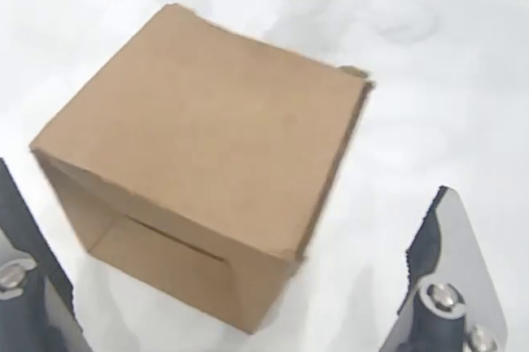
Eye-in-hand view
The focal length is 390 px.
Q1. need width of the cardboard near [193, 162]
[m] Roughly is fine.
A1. Approximately 0.08 m.

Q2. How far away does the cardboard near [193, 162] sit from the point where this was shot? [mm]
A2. Approximately 105 mm.

